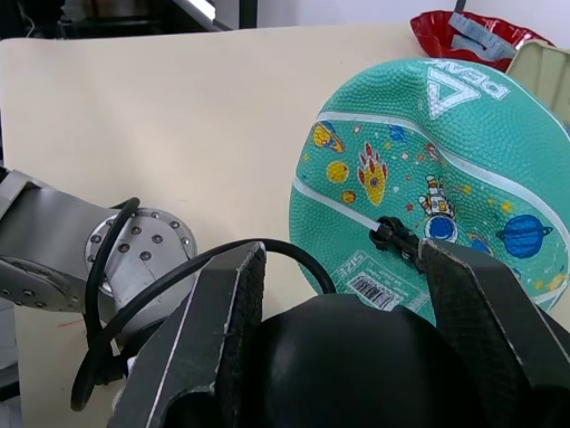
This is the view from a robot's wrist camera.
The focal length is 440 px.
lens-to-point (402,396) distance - 6.4 centimeters
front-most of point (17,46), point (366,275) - point (366,275)
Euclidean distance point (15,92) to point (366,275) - 46.3 centimeters
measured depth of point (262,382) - 7.0 centimeters
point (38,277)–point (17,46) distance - 51.4 centimeters
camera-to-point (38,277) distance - 22.4 centimeters
